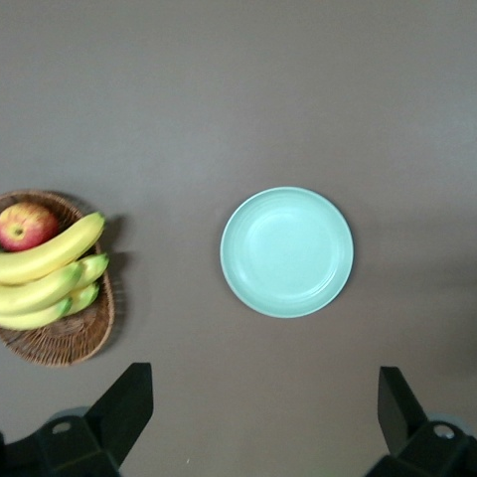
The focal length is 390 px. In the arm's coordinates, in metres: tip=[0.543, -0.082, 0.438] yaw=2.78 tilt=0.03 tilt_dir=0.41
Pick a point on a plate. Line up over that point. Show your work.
Plate: pixel (285, 240)
Where the gripper would land: (290, 252)
Error right in the picture ≈ -0.007 m
Error up in the picture ≈ 0.018 m
Picture right, in the arm's axes = (cos(yaw), sin(yaw)) = (cos(2.78), sin(2.78)) = (-0.935, 0.354)
Picture up, in the arm's axes = (-sin(yaw), cos(yaw)) = (-0.354, -0.935)
Move = error right × picture right + error up × picture up = -0.007 × (-0.935, 0.354) + 0.018 × (-0.354, -0.935) = (0.000, -0.019) m
New position = tip + move = (0.543, -0.082) + (0.000, -0.019) = (0.543, -0.101) m
Distance to move = √(0.000² + (-0.019)²) = 0.019 m
Lined up before moving (within 0.02 m)? 0.019 < 0.02, so yes
